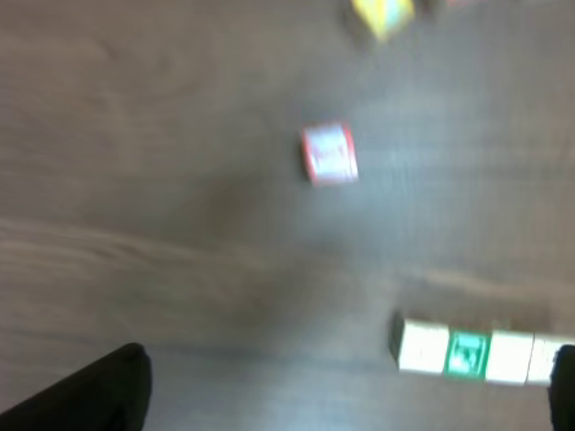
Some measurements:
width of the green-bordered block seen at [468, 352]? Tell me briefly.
Roughly 2.8 centimeters.

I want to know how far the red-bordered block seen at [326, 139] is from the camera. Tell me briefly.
The red-bordered block seen at [326, 139] sits about 25.8 centimeters away.

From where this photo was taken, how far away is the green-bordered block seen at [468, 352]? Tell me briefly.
The depth is 28.0 centimeters.

